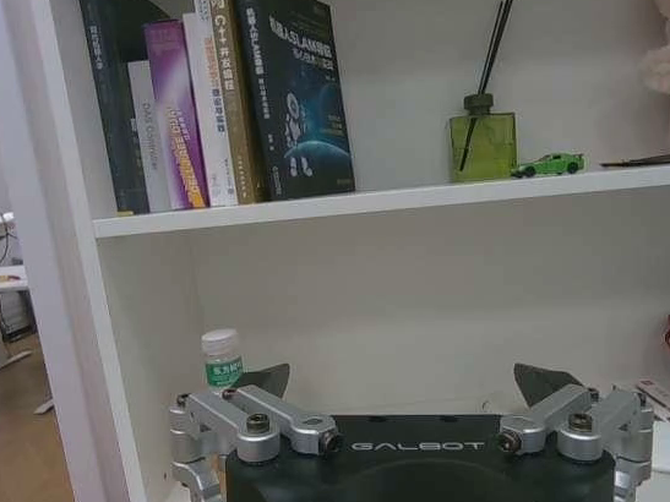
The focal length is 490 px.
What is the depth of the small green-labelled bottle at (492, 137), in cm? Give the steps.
Actual size ~ 8.8 cm
Opposite edges: (451, 138), (516, 137)
Size in the image = sqrt((516 - 451)**2 + (138 - 137)**2) = 65 px
Distance from the camera = focal length * actual size / size in the image = 490 * 8.8 / 65 = 66.3 cm
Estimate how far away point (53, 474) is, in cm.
206.1
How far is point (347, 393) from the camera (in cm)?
76.5
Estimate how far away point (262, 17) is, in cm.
50.5
